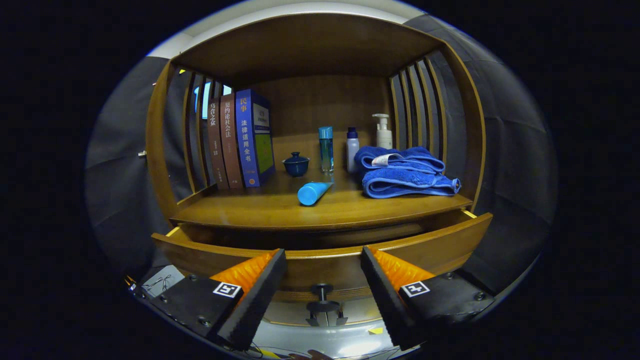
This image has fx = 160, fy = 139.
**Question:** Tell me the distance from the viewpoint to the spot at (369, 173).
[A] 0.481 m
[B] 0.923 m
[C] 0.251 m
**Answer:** [C] 0.251 m

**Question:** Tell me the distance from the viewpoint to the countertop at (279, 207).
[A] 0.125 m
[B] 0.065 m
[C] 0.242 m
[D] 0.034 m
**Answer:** [C] 0.242 m

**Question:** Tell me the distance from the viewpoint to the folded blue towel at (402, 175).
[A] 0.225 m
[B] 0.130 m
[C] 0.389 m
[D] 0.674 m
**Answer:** [A] 0.225 m

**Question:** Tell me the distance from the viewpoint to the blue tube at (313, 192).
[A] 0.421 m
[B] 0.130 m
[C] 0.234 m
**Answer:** [C] 0.234 m

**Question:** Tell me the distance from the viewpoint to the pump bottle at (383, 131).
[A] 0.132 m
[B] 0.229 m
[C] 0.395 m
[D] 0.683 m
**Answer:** [C] 0.395 m

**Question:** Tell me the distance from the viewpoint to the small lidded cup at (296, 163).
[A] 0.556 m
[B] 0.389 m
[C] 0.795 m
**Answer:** [B] 0.389 m

